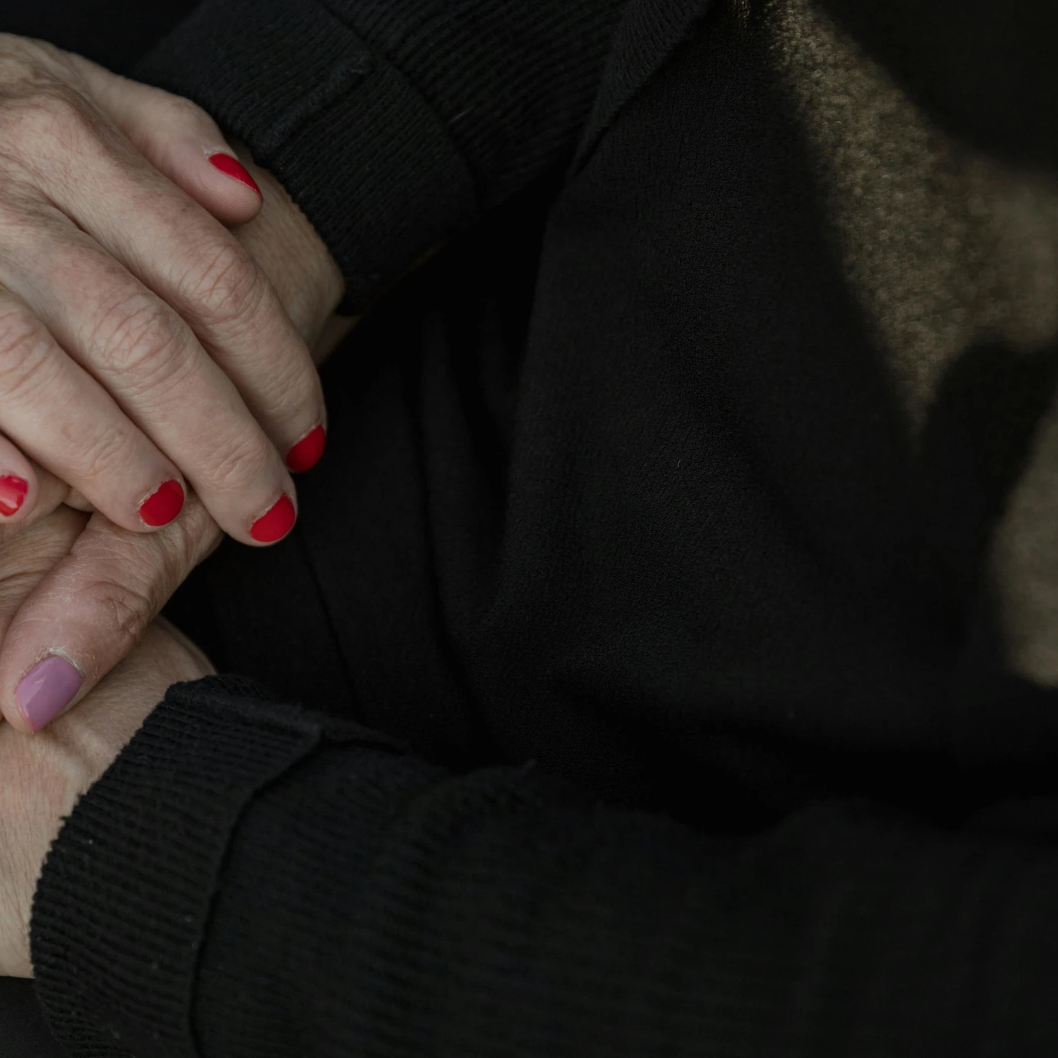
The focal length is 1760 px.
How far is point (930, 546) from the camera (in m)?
0.304
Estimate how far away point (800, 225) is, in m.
0.333
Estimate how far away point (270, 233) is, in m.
0.416
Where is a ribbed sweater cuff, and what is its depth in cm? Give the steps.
Pixel: (324, 122)
Edge pixels: (208, 0), (435, 241)
Size in the image = √((435 − 208)² + (241 − 0)²) = 331 px
Physical size ≈ 7.8 cm
Distance from the camera = focal length × physical size ÷ size in the image = 1760 × 7.8 ÷ 331 = 41.5 cm
